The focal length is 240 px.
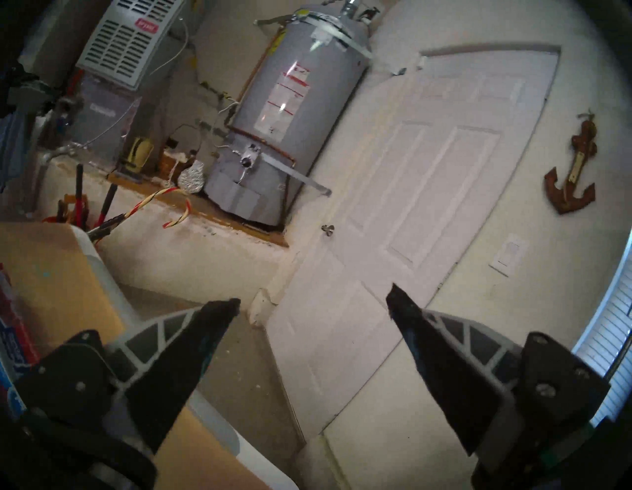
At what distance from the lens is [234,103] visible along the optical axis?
4.431 ft

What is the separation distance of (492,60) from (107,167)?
2.010 meters

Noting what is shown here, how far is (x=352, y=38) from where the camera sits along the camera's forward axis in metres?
1.313

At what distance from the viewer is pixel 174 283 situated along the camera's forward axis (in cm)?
143.1

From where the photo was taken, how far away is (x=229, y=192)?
144.1 centimetres

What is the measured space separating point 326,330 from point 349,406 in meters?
0.373

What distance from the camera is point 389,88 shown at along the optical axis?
4.517 feet

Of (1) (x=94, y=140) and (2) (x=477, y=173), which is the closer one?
(2) (x=477, y=173)

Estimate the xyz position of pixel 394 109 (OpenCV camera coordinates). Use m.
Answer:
(0.473, -0.755, 1.317)

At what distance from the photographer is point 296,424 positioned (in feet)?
3.645

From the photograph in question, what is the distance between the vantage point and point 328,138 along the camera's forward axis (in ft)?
5.716

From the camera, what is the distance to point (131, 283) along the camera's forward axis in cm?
132.4

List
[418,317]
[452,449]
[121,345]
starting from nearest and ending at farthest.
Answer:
[121,345] < [418,317] < [452,449]

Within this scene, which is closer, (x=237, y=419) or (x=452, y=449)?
(x=452, y=449)

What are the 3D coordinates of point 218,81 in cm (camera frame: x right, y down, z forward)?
(-69.2, -116.4, 161.6)

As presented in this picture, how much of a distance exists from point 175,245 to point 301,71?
1.253 meters

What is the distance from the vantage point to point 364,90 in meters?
1.579

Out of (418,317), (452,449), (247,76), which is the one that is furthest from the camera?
(247,76)

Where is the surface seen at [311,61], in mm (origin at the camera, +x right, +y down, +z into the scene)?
(-9, -1056, 1317)

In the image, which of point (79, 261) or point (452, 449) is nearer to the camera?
point (79, 261)

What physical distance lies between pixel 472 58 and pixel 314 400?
1.814 m

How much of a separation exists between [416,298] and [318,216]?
85.7cm

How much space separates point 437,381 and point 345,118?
182.6 centimetres
